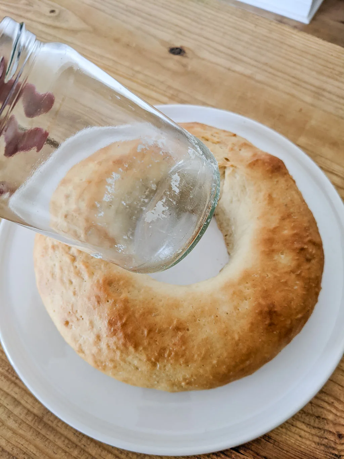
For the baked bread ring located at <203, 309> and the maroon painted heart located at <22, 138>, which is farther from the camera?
The baked bread ring

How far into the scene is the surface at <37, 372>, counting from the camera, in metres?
Around 0.400 m

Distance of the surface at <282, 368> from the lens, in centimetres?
Around 38.7 cm

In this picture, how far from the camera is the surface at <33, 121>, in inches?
Around 12.2 in

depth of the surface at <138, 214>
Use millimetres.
Around 357 mm

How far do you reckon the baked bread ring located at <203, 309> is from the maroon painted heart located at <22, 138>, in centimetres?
Around 16.6 cm

